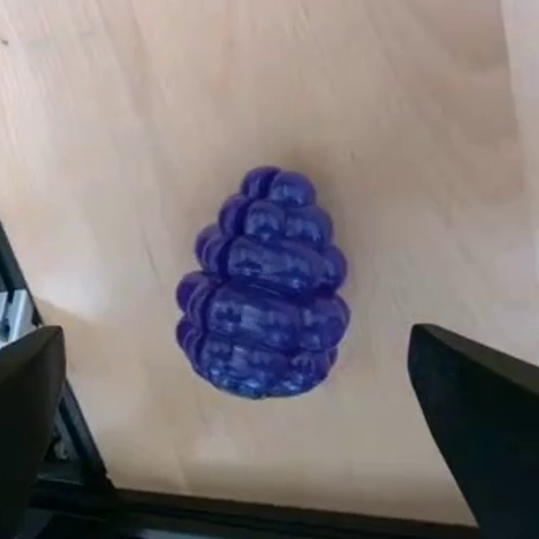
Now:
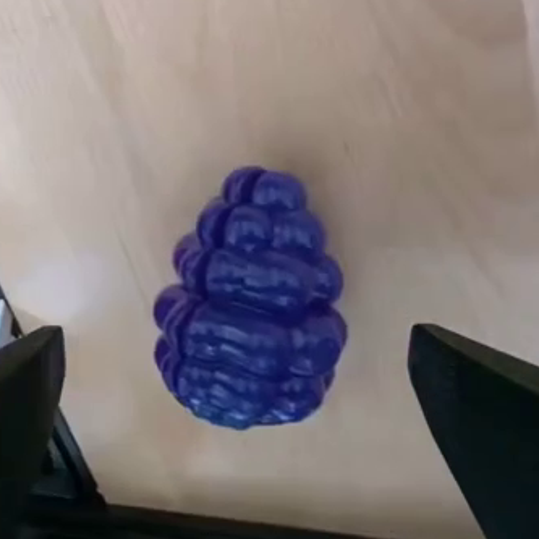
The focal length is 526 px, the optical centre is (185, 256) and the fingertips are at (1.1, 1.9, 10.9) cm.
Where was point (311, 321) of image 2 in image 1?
[319, 303]
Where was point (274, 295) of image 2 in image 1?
[287, 278]
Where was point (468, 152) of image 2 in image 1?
[458, 156]
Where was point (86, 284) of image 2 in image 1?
[106, 275]
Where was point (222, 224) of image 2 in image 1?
[242, 216]
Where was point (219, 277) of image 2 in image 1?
[239, 262]
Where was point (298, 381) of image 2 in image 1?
[307, 355]
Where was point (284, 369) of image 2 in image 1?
[295, 345]
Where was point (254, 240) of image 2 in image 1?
[270, 230]
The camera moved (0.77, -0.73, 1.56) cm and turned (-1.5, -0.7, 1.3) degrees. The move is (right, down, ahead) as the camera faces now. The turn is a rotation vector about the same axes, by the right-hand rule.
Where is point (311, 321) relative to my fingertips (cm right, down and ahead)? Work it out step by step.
Same point in image 1: (319, 303)
Lens distortion: small
Corrected for the turn = (319, 303) rotated by (1.5, 0.7, -1.3) degrees = (326, 286)
Disparity in y = 286 − 321 = -35 px
Pixels from centre = 286 − 256 = 30 px
Depth = (focal length × move down − pixels from centre × move ahead) / disparity = (526 × (-0.73) − 30 × 1.56) / (-35) = (-383.98 − 46.8) / (-35) = -430.78 / (-35) = 12.3 cm
Right of the camera = (x − centre x) × depth / focal length = (311 − 185) × 12.3 / 526 = 2.9 cm
Down from the camera = (y − centre y) × depth / focal length = (321 − 256) × 12.3 / 526 = 1.5 cm
Offset = (right, down, depth) − fingertips = (2.9, 1.5, 12.3) − (1.1, 1.9, 10.9) = (1.8, -0.4, 1.4) cm
Would the fingertips close on that exact spot? maybe
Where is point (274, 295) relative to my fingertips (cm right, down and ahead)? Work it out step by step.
Same point in image 1: (287, 278)
Lens distortion: small
Corrected for the turn = (287, 278) rotated by (1.5, 0.7, -1.3) degrees = (294, 262)
Disparity in y = 262 − 295 = -33 px
Pixels from centre = 262 − 256 = 6 px
Depth = (focal length × move down − pixels from centre × move ahead) / disparity = (526 × (-0.73) − 6 × 1.56) / (-33) = (-383.98 − 9.36) / (-33) = -393.34 / (-33) = 11.9 cm
Right of the camera = (x − centre x) × depth / focal length = (274 − 185) × 11.9 / 526 = 2.0 cm
Down from the camera = (y − centre y) × depth / focal length = (295 − 256) × 11.9 / 526 = 0.9 cm
Offset = (right, down, depth) − fingertips = (2.0, 0.9, 11.9) − (1.1, 1.9, 10.9) = (0.9, -1.0, 1.0) cm
Would the fingertips close on that exact spot? maybe
